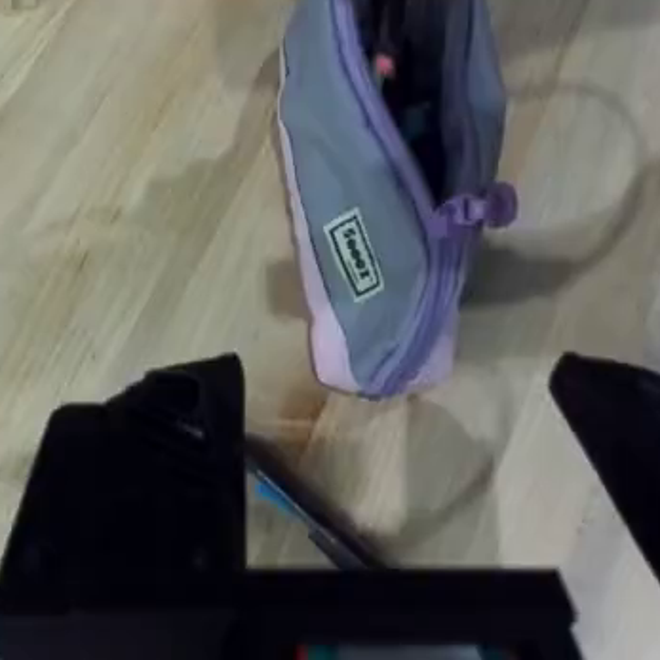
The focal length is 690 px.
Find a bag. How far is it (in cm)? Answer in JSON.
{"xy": [385, 44], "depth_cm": 37.4}
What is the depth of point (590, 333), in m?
0.367
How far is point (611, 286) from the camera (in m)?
0.374
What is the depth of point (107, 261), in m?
0.367
